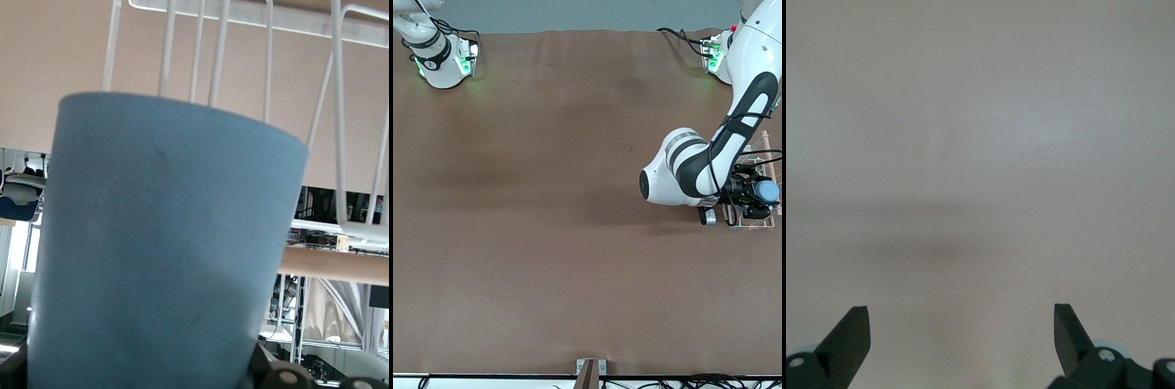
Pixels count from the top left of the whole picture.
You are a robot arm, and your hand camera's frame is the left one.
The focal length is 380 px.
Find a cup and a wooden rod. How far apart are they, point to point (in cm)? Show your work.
Cup: at (165, 268), depth: about 9.6 cm
Wooden rod: at (379, 266), depth: about 17.8 cm
Offset in the image plane: about 10.2 cm
Depth offset = 17.8 - 9.6 = 8.2 cm
Distance = sqrt(offset in the image plane^2 + depth offset^2) = sqrt(10.2^2 + 8.2^2) = 13.1 cm
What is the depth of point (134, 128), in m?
0.091
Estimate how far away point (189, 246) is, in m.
0.095
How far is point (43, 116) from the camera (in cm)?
58.2
